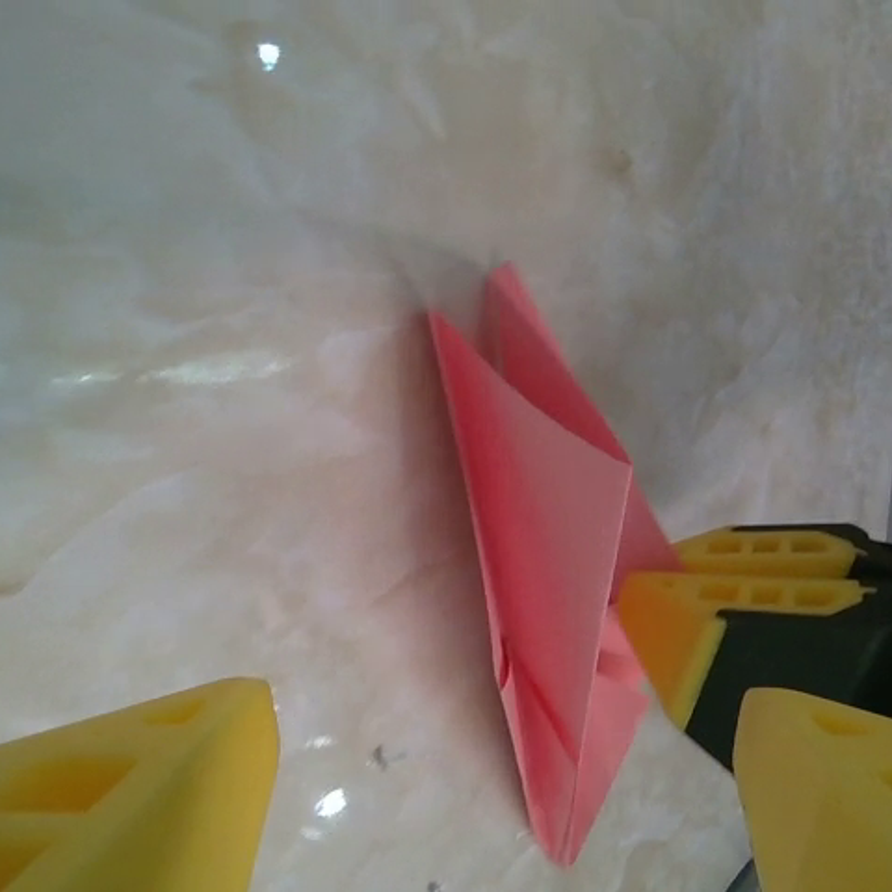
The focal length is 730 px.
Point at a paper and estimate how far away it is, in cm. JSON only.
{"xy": [565, 524], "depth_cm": 16.2}
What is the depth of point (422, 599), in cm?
19.8
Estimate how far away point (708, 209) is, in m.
0.287
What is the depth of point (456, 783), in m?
0.218
